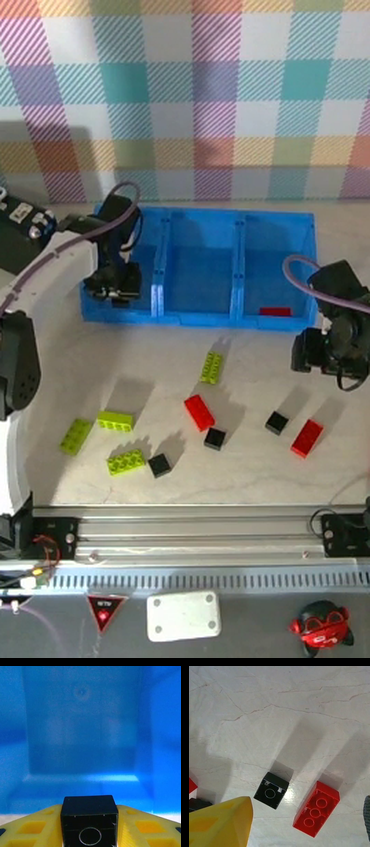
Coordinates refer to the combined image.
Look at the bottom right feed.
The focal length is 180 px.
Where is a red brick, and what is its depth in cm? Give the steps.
Location: (316, 809)
Edges: (303, 831), (330, 787)
Apparent size = sqrt((330 - 303)^2 + (831 - 787)^2) = 52 px
Physical size: about 6.7 cm
Distance from the camera = focal length * physical size / apparent size = 180 * 6.7 / 52 = 23.2 cm
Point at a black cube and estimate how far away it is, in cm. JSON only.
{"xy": [271, 790], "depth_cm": 21.6}
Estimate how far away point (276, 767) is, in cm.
23.1
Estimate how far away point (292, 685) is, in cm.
20.4
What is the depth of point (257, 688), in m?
0.21
